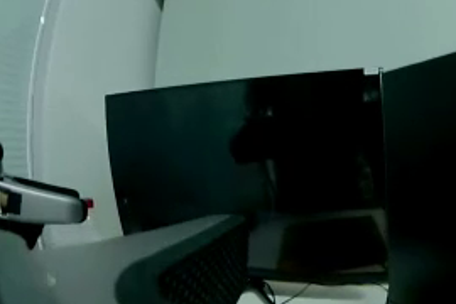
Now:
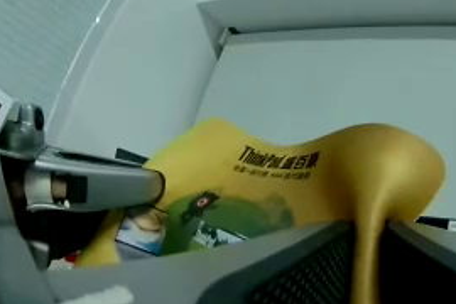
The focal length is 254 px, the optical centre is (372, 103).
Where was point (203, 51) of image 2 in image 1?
[147, 5]
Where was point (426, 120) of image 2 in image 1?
[354, 28]
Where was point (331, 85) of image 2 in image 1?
[271, 11]
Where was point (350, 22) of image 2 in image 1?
out of view
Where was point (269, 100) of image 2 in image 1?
[218, 34]
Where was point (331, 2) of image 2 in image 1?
out of view
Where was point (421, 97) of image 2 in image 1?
[348, 9]
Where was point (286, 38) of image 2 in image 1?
out of view
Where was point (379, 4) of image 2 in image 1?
out of view
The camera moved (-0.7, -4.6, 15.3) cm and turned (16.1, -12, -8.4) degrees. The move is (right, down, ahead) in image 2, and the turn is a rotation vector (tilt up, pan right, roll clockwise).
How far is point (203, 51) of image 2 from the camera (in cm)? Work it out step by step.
In image 1: (147, 5)
Lens distortion: too large to triangulate
Depth by eye ≈ 81.8 cm
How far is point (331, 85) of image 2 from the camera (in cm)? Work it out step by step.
In image 1: (271, 11)
Lens distortion: too large to triangulate
Depth by eye ≈ 68.8 cm
